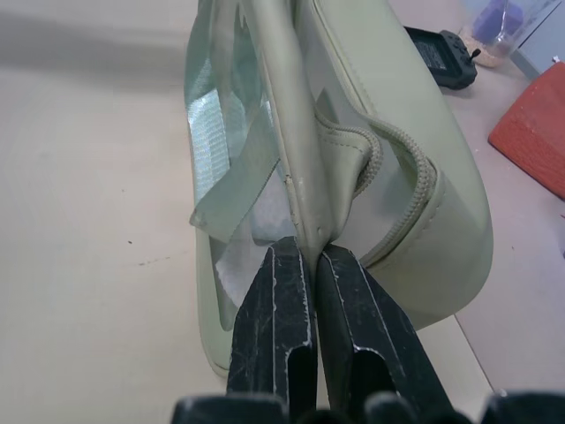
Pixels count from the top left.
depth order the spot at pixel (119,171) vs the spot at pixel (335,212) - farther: the spot at pixel (119,171)
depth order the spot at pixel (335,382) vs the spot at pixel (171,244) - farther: the spot at pixel (171,244)
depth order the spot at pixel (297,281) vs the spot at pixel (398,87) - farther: the spot at pixel (398,87)
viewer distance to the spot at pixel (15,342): 187 mm
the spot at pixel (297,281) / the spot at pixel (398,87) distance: 83 mm
